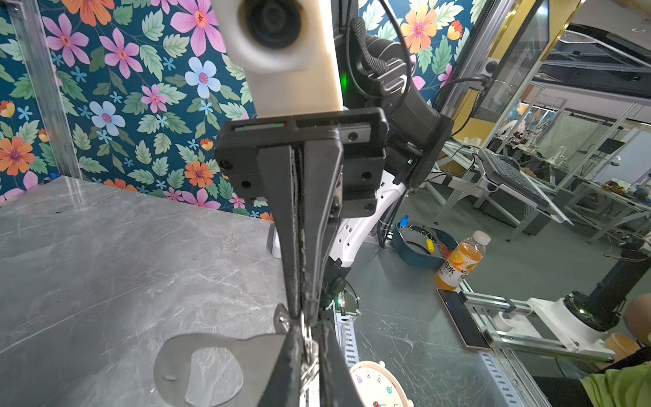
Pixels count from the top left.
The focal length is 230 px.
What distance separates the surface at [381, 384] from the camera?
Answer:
42.3 cm
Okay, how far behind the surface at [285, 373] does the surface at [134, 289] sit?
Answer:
39.5 cm
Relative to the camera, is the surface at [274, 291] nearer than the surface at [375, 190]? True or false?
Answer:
False
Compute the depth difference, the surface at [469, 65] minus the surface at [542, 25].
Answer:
9.6 cm
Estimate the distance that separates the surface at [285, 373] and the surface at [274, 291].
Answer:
51.2 cm
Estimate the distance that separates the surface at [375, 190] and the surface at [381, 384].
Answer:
42.3 cm
